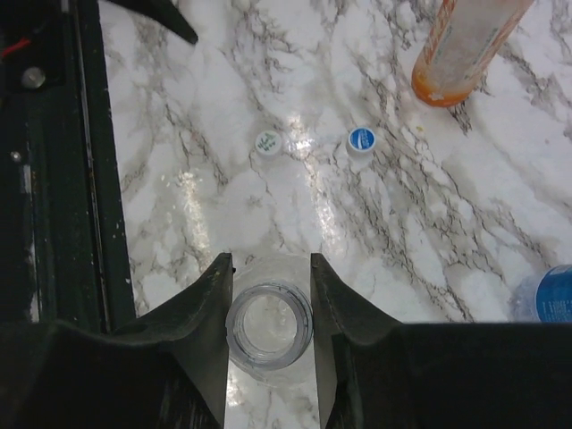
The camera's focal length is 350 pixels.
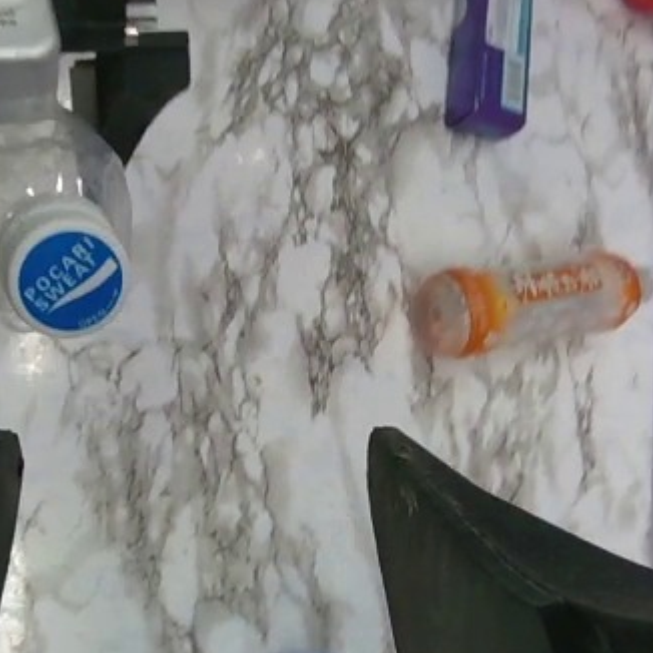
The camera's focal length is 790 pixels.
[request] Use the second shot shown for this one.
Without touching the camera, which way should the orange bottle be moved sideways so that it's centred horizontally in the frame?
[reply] left
